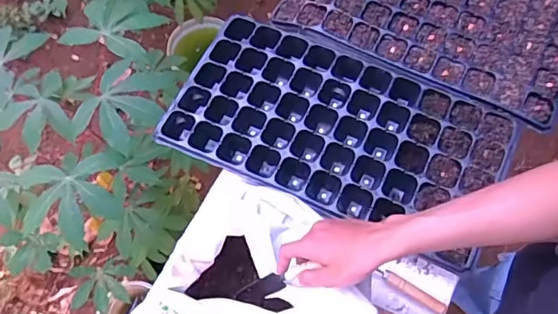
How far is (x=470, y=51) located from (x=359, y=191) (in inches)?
12.61

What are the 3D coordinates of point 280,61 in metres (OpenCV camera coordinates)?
(0.004, -0.165, 0.888)

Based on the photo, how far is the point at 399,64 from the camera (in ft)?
2.85

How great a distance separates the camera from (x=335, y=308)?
604 mm

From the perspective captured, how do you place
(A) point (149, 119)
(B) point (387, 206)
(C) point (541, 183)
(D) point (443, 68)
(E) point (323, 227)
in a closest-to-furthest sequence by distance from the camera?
(C) point (541, 183)
(E) point (323, 227)
(B) point (387, 206)
(D) point (443, 68)
(A) point (149, 119)

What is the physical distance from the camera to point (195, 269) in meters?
0.65

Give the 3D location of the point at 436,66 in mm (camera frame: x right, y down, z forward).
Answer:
(269, -156, 864)

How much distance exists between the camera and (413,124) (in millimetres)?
832

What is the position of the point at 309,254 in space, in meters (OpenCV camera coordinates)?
(0.036, 0.111, 0.595)

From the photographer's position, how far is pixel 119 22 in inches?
43.99

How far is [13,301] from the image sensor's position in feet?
4.79

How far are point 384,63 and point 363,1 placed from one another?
13.5 cm

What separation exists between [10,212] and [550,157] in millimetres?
1642

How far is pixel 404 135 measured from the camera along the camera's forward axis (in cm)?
82.0

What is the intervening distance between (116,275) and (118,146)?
0.40 meters

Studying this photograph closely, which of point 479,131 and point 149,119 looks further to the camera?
point 149,119

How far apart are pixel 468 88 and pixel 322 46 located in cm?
25.9

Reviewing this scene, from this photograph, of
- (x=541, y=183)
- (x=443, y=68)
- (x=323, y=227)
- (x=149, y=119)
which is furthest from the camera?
(x=149, y=119)

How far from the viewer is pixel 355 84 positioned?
0.86 metres

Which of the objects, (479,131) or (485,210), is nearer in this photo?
(485,210)

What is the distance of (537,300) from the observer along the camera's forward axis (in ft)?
1.70

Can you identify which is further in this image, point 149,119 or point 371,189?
point 149,119

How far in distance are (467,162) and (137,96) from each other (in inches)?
23.25
